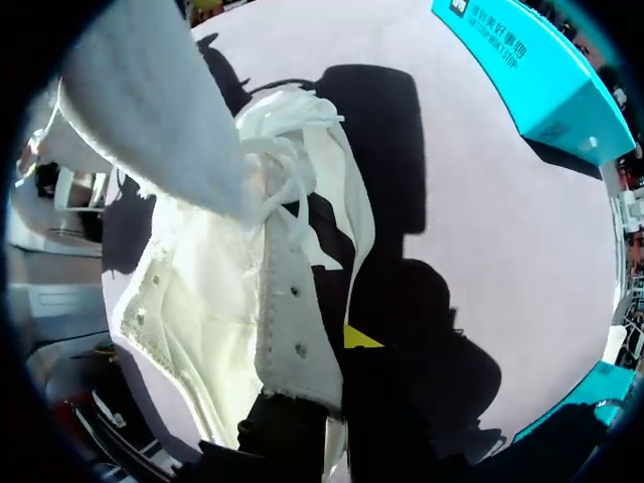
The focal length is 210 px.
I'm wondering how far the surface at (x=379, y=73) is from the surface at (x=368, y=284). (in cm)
Straight line: 22.1 cm.
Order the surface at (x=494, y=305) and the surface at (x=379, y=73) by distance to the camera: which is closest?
Going with the surface at (x=494, y=305).
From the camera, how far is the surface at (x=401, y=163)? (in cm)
It's 16.3 cm away.
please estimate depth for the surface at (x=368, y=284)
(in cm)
Somewhere near 15.9 cm.
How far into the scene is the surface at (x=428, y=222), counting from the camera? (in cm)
The depth is 15.8 cm.
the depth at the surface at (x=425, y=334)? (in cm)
15.2 cm from the camera.
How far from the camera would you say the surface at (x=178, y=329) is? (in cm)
It's 16.4 cm away.
